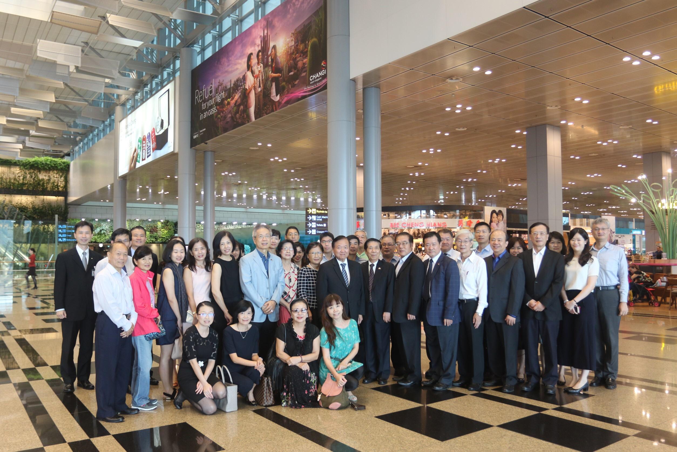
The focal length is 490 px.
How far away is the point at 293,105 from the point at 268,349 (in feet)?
23.0

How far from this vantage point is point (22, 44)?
15000mm

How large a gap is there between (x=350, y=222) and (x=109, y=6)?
28.8 ft

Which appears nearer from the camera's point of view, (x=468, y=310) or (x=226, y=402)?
(x=226, y=402)

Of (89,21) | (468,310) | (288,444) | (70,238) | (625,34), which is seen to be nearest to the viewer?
(288,444)

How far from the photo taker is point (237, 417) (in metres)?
3.94

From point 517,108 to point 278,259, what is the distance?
911cm

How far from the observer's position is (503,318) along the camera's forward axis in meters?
4.70

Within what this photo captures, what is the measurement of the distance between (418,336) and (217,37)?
1335 centimetres

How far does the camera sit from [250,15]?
45.0ft

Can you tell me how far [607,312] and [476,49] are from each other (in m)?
4.92

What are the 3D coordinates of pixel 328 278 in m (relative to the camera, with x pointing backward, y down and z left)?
(-4.79, 0.51, 0.10)

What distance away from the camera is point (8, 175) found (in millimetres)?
32844

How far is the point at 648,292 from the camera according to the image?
38.9 ft

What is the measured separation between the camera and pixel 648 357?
604 cm

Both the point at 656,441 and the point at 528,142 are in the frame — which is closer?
the point at 656,441

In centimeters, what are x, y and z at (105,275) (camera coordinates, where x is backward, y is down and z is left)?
(-389, 39, 183)

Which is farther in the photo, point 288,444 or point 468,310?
point 468,310

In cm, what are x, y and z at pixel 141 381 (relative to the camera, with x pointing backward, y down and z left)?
(-415, 130, 165)

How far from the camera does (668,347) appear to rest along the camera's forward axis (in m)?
6.65

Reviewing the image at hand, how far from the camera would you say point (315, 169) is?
856 inches

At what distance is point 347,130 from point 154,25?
12776mm

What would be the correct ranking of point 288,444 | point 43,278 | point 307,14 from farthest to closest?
point 43,278 > point 307,14 > point 288,444
